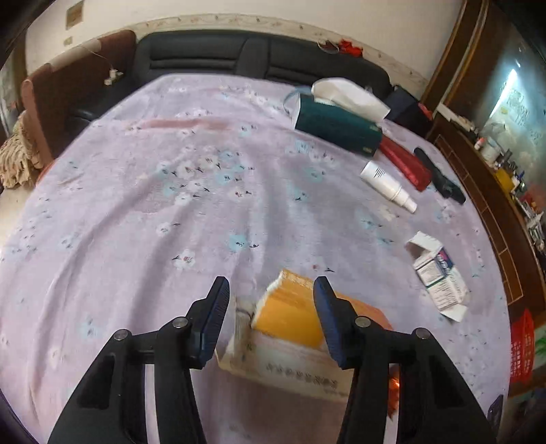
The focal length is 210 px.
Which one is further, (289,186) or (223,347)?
(289,186)

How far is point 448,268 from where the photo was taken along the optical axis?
0.176m

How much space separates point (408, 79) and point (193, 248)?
182.9 centimetres

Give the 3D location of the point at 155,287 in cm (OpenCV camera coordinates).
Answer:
(-9.1, 4.7, 14.2)

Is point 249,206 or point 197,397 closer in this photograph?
point 197,397

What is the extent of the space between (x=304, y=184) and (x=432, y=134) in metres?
1.281

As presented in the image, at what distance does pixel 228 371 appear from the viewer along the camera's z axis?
11.1 cm

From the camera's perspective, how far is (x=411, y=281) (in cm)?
19.7

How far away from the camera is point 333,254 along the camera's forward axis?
19.7 centimetres

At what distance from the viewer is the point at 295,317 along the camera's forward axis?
0.401 ft

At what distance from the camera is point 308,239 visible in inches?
7.91

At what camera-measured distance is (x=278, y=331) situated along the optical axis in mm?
123

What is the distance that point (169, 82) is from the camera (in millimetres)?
371

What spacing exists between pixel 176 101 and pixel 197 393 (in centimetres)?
42.3

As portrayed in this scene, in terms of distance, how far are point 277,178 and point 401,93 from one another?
1230 mm

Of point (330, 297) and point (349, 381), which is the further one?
point (349, 381)

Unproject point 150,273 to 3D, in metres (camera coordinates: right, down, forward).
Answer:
(-0.098, 0.037, 0.147)

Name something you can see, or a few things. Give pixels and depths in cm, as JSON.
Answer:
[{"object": "opened white medicine box", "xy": [439, 270], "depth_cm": 17.7}, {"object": "table", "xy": [205, 205], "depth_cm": 19.9}, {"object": "green tissue box", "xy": [336, 128], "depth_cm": 28.5}, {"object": "white spray bottle", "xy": [387, 183], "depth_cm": 25.6}, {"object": "red pouch", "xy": [406, 164], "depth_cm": 32.3}]
